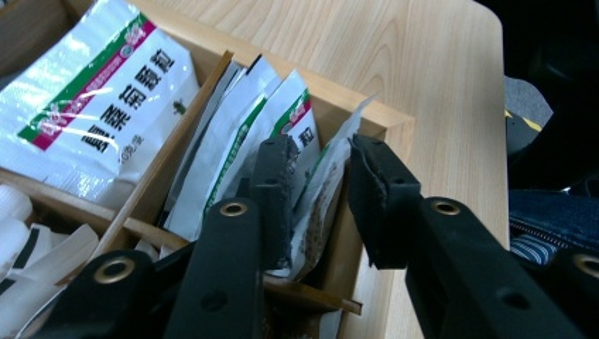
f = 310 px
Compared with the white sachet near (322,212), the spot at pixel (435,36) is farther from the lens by 197 millimetres.
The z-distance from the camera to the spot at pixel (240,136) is 100 millimetres.
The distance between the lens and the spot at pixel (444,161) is 223 millimetres.
